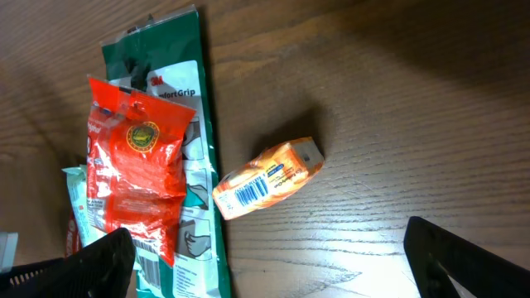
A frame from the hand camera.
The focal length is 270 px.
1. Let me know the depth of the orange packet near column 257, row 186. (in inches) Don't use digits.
Seven inches.
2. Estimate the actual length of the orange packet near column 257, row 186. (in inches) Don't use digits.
Three inches.
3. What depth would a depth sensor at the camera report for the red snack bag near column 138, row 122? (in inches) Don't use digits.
Nine inches.
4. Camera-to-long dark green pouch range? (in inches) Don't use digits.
Ten inches.
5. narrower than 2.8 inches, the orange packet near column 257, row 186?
Yes.
